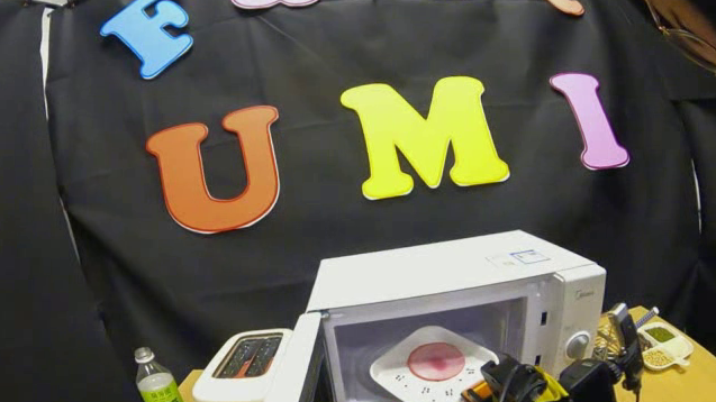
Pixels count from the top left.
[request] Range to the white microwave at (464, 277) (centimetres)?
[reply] 43.8 cm
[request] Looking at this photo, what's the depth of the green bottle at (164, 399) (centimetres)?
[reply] 37.4 cm
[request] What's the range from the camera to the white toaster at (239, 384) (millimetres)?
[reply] 362 mm
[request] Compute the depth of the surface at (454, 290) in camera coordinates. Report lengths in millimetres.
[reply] 399 mm
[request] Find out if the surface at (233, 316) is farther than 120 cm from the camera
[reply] no
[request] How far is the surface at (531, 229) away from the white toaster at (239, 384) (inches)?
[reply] 27.9 in
